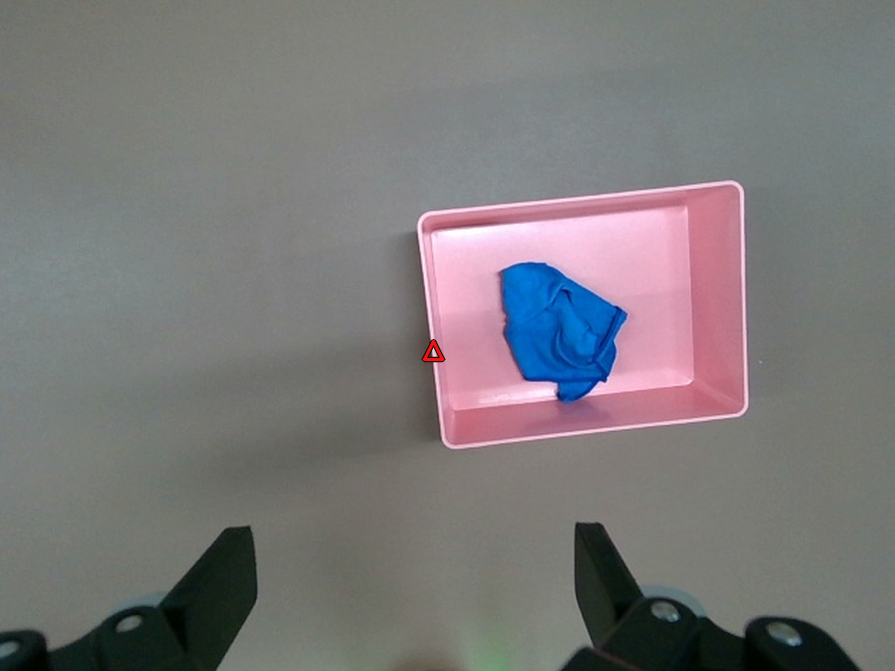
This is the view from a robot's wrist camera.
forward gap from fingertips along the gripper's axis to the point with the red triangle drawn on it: 39.9 centimetres
